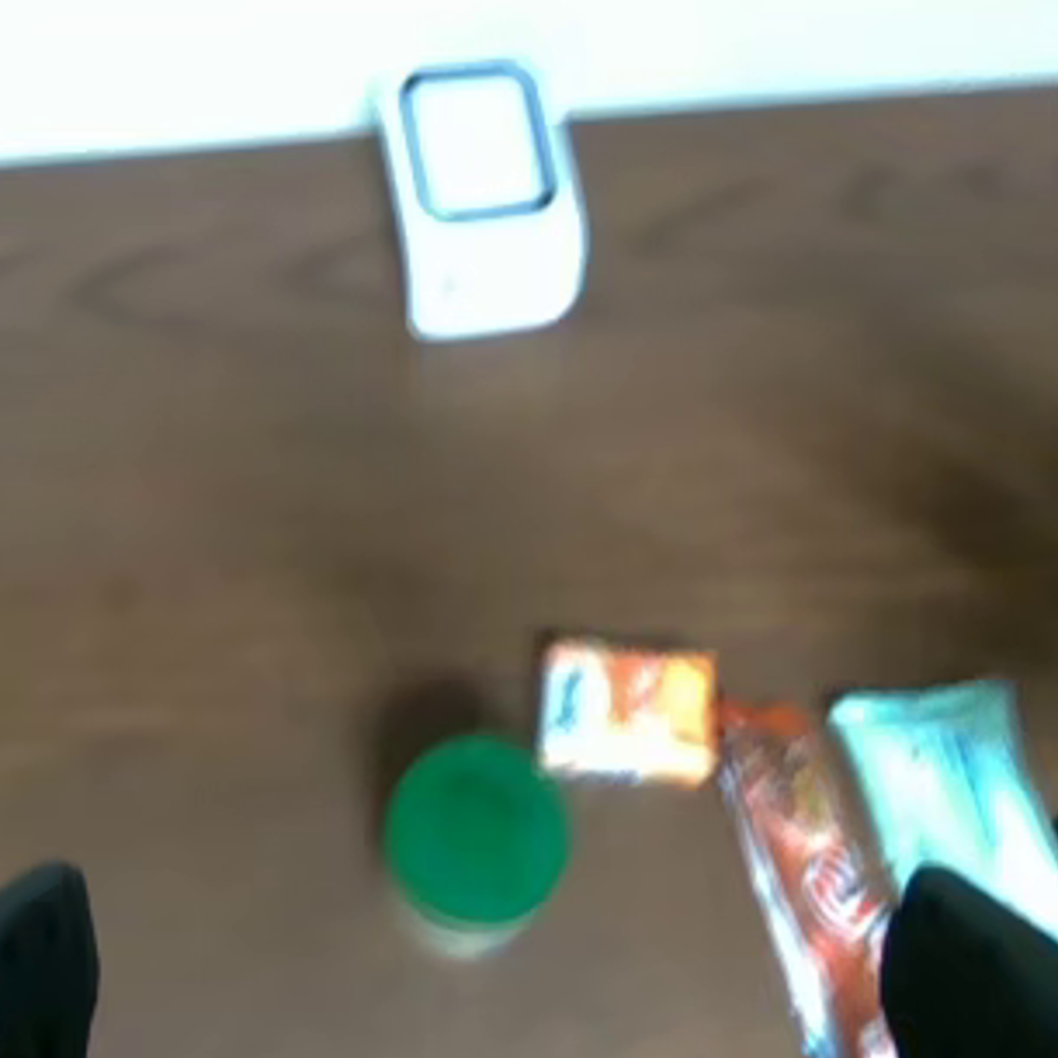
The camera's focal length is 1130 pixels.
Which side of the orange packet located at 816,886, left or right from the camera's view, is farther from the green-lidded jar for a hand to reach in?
right
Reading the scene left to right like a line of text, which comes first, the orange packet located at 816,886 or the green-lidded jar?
the green-lidded jar
